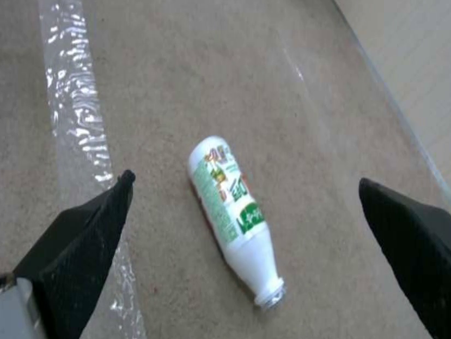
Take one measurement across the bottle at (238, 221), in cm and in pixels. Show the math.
Actual size: about 5.2 cm
Opposite edges: (214, 232), (261, 212)
Size in pixels = sqrt((261 - 214)^2 + (232 - 212)^2) = 51 px
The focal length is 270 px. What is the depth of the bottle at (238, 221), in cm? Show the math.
Depth = focal length * actual size / size in pixels = 270 * 5.2 / 51 = 27.5 cm
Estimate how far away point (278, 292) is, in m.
0.262
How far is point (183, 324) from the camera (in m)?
0.251
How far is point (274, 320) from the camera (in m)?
0.299
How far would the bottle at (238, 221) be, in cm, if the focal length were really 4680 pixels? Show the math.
Depth = focal length * actual size / size in pixels = 4680 * 5.2 / 51 = 477.2 cm
